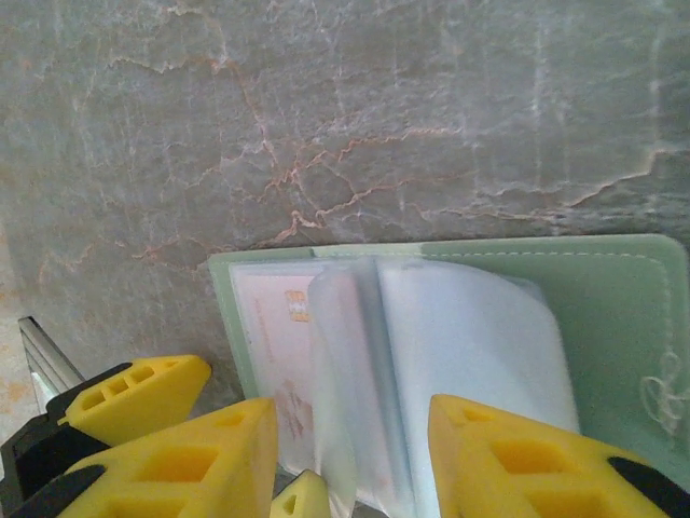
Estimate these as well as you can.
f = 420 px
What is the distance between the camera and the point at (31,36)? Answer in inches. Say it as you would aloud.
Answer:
Eleven inches.
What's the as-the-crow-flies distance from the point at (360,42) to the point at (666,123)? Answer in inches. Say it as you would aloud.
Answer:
Three inches.
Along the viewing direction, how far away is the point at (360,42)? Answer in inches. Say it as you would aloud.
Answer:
Five inches.
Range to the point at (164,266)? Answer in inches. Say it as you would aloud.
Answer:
Nine inches.
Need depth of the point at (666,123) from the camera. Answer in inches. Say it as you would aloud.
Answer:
Three inches.
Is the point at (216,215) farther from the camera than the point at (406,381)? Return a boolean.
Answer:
True
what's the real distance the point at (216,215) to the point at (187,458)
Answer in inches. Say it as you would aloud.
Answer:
Five inches.
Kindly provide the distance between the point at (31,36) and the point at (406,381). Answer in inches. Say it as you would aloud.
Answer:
Thirteen inches.
